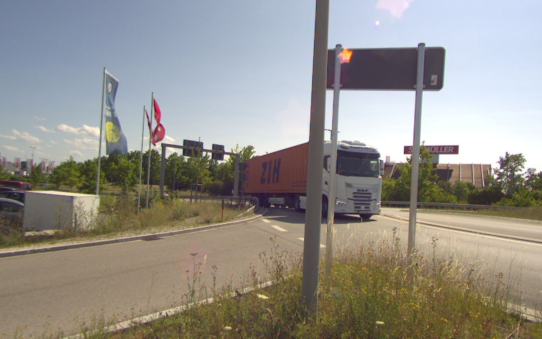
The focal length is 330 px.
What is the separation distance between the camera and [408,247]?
8.07 m

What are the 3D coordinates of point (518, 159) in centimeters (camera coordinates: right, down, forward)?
(3972, -150, 5536)

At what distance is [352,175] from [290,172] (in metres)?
5.88

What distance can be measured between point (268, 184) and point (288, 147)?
4.23 m

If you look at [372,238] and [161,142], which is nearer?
[372,238]

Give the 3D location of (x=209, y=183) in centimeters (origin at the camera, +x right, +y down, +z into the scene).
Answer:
(-1332, 291, 7116)

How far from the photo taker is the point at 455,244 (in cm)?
877

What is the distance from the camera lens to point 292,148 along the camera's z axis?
21445 millimetres

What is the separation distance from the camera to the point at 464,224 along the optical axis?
559 inches

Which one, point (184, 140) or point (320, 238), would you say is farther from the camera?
point (184, 140)

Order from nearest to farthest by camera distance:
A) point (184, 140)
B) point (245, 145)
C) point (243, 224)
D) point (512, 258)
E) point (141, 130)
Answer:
point (512, 258) → point (243, 224) → point (141, 130) → point (184, 140) → point (245, 145)

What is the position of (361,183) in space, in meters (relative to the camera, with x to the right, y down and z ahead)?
(4.35, 0.67, 16.37)

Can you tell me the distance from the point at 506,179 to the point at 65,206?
198 feet

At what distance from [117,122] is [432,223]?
16237 millimetres

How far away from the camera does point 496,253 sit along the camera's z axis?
787cm

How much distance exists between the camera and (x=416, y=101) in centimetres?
404

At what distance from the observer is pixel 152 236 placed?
341 inches

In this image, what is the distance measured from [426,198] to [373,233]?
46.4 m

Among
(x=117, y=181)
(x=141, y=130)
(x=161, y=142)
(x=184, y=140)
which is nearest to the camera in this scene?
(x=141, y=130)

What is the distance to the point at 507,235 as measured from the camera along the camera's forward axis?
35.8ft

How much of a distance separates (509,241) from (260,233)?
22.7 ft

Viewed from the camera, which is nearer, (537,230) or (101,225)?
(101,225)

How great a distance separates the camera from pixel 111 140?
56.3ft
